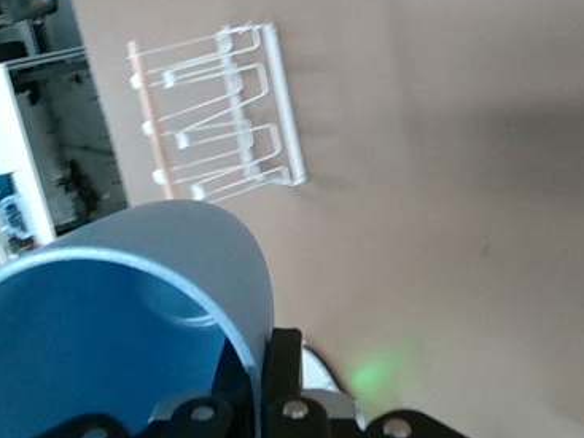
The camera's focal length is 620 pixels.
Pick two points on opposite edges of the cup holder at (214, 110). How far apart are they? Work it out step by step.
True size ≈ 21.9 cm
Opposite edges: (143, 128), (290, 98)
Apparent size = √((290 − 143)² + (128 − 98)²) = 150 px
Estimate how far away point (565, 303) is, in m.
0.61
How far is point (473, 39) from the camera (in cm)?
60.4
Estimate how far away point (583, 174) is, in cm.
54.9
